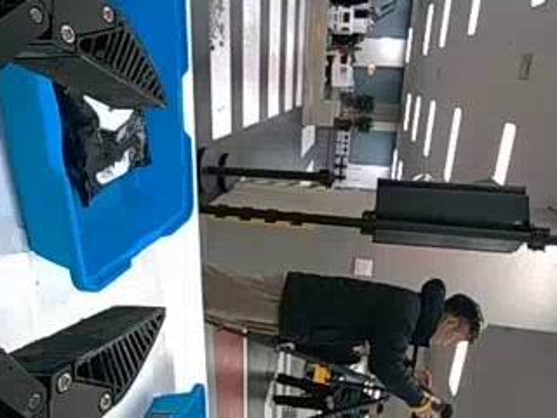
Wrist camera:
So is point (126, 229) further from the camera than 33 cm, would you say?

Yes.

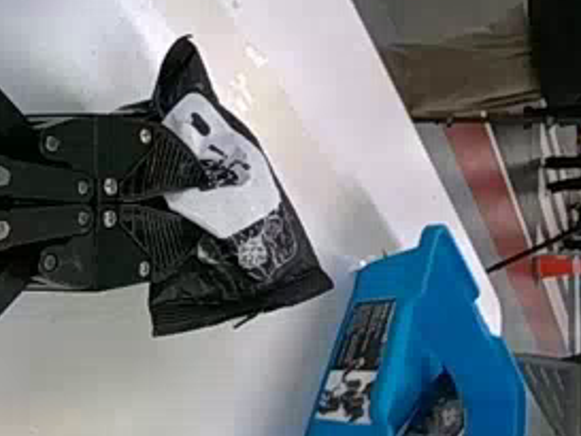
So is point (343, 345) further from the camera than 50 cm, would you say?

No.

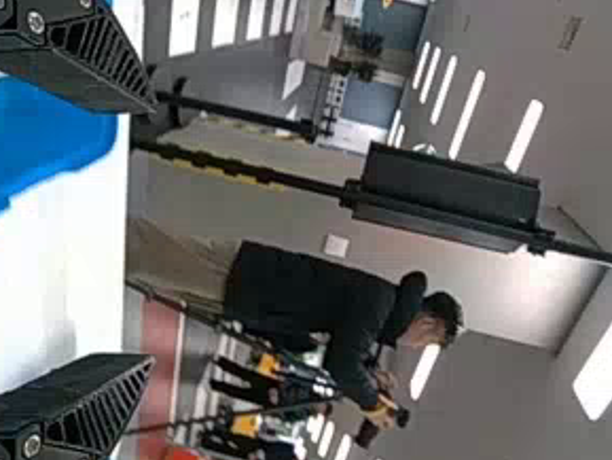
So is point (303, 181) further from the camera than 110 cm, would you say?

Yes.

